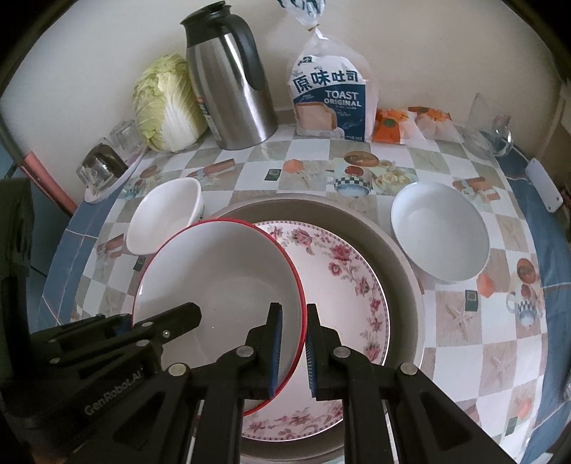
Between the dull grey metal basin at pixel (397, 252) and point (365, 361), the one closer to the camera is point (365, 361).
The distance from the camera to point (390, 126) is 28.3 centimeters.
A string stretched from the dull grey metal basin at pixel (397, 252) to the white plate at pixel (343, 271) would measure 4.8 centimeters.
As for point (348, 232) and point (273, 244), the farther away is point (348, 232).
The distance between the lens and the white plate at pixel (343, 271) is 17.9 centimeters.
